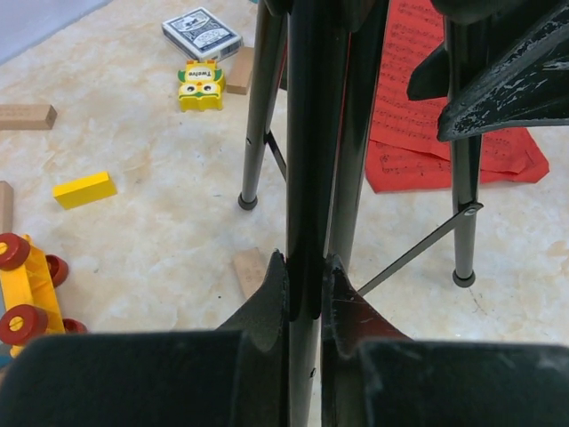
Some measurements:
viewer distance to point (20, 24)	21 inches
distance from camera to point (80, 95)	18 inches
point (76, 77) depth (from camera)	19 inches
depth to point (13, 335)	10 inches
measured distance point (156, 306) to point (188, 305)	1 inch
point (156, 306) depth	13 inches
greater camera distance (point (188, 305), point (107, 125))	point (107, 125)
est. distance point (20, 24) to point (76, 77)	5 inches
